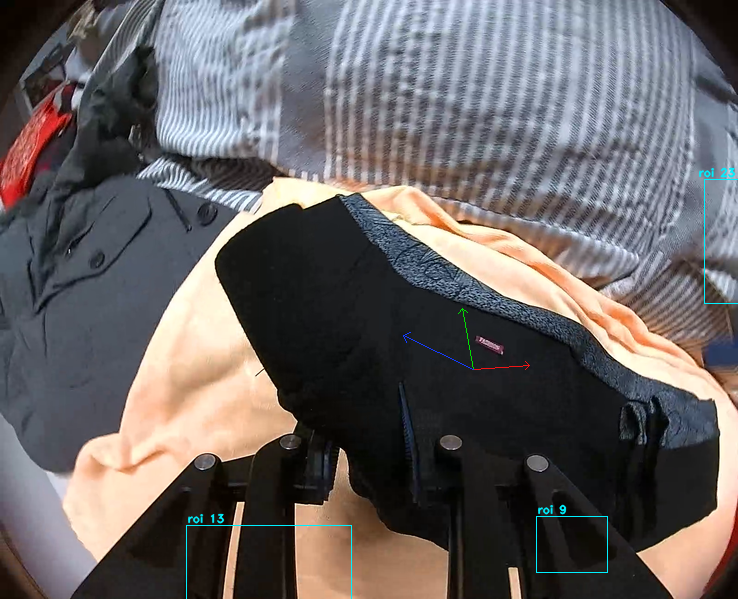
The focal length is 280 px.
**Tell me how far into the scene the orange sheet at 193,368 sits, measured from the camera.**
6.4in

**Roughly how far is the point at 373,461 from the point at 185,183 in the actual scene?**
15.3in

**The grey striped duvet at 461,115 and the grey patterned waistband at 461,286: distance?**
5.5in

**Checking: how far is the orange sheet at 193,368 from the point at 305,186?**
7.8in

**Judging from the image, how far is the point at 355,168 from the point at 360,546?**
12.1in

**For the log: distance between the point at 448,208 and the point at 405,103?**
4.2in

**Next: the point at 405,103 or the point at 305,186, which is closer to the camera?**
the point at 405,103

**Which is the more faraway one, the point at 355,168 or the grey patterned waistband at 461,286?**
the point at 355,168

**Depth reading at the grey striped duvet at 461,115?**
7.2in

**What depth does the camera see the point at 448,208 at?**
9.9in

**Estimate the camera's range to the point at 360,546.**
5.2in

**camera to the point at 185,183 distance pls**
11.6in

